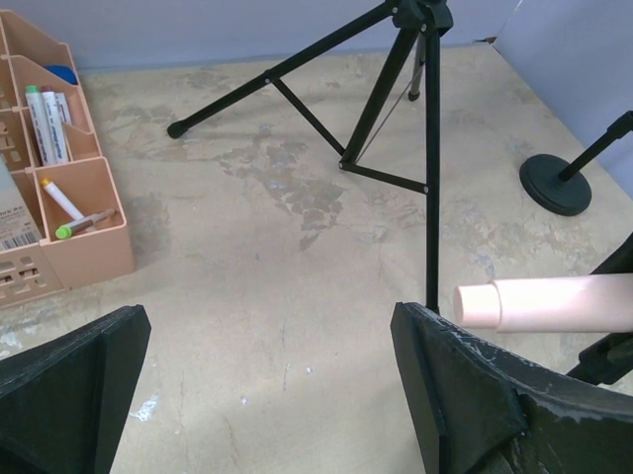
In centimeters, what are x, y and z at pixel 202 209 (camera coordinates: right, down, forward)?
(-13.5, -3.2, 49.4)

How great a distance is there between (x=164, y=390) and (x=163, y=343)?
45 mm

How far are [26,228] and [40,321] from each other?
0.09m

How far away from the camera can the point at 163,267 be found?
0.44 meters

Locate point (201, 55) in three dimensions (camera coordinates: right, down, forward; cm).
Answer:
(-17.8, -27.9, 64.5)

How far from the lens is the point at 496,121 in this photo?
0.74 m

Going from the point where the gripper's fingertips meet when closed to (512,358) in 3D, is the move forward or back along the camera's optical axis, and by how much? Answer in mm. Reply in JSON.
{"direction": "back", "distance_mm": 50}

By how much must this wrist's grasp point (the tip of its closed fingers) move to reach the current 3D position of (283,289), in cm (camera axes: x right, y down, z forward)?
(-2.1, 3.2, 31.9)

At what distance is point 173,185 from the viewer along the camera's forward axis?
0.50 m

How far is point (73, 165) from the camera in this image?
38.3 centimetres

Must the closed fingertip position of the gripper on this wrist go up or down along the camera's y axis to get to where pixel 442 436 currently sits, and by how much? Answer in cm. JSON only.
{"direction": "down", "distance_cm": 2.6}

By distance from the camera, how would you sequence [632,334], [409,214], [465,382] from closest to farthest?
[465,382] → [632,334] → [409,214]

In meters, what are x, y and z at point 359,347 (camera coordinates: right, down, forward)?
(0.045, 0.117, 0.454)

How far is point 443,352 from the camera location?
4.46 inches

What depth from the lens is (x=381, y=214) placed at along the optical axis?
0.56 meters

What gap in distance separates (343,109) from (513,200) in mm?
287

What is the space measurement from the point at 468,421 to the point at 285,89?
43.9 cm

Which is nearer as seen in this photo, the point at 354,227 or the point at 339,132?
the point at 354,227

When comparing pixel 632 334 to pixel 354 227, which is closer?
pixel 632 334

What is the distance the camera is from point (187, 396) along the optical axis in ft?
1.26

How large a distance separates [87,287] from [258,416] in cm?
21.1

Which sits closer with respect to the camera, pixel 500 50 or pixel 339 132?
pixel 339 132

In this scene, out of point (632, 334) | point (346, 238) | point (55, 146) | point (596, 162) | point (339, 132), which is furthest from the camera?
point (596, 162)

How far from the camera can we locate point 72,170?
0.39 m

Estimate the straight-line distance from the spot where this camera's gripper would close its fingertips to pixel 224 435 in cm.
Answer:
28.2

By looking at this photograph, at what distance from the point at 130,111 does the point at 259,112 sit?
17.5cm

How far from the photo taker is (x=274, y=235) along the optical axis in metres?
0.50
